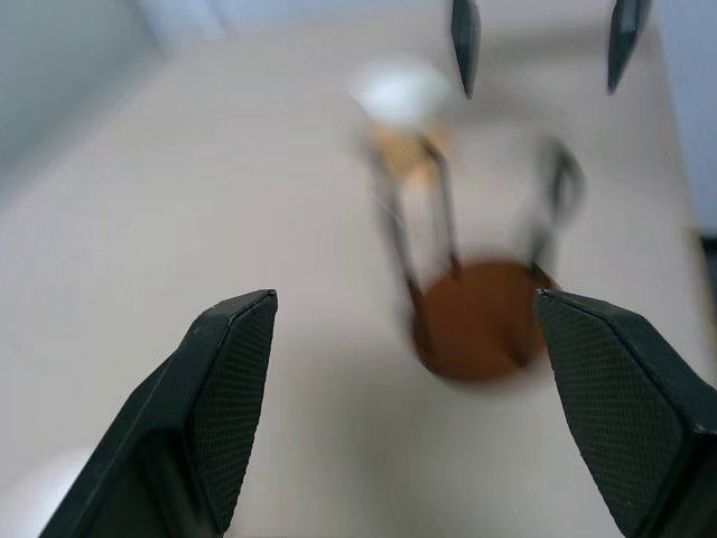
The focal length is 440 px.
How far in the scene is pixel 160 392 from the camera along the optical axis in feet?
0.205

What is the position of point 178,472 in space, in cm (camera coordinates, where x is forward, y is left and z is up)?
(6.0, 2.5, -2.8)

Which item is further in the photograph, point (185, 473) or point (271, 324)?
point (271, 324)

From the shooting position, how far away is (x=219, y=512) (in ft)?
0.223

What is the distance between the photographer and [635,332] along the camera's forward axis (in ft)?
0.237

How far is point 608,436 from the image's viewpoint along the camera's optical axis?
7.4 centimetres

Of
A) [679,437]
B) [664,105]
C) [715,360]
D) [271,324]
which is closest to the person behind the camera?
[679,437]

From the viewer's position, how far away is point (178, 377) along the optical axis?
65 millimetres

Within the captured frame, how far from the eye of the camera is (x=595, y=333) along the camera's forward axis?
0.254 feet

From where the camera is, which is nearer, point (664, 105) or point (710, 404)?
point (710, 404)

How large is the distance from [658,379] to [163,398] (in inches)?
2.80

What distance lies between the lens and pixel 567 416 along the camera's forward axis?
0.090 meters

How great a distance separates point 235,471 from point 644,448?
0.065 metres

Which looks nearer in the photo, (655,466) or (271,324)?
(655,466)

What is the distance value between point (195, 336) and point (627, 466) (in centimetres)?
7.3

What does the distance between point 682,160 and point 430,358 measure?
0.259 metres

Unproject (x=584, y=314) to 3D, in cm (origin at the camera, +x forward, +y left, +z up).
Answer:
(8.1, -4.2, -0.8)

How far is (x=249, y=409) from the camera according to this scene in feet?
0.268

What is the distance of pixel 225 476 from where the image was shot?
0.229 feet

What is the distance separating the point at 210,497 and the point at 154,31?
104.7 centimetres

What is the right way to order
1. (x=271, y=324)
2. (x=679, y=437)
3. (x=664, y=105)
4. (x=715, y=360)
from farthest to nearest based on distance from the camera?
1. (x=664, y=105)
2. (x=715, y=360)
3. (x=271, y=324)
4. (x=679, y=437)

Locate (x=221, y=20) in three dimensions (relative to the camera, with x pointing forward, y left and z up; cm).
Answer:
(83.5, 26.2, 47.9)
